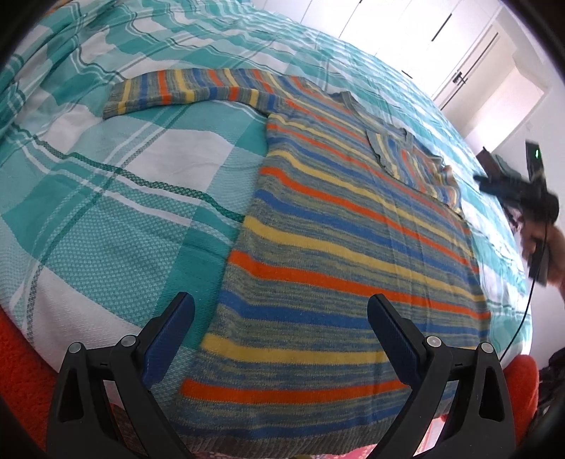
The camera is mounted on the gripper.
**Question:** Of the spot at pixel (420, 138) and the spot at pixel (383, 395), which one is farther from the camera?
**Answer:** the spot at pixel (420, 138)

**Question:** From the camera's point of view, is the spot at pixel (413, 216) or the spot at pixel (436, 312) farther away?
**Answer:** the spot at pixel (413, 216)

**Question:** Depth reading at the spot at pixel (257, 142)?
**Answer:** around 201 millimeters

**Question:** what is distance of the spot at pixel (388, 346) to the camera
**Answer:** around 82 millimeters

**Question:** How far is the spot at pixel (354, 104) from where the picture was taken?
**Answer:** around 350 millimeters

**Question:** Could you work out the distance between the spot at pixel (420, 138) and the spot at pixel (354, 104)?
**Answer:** around 210 millimeters

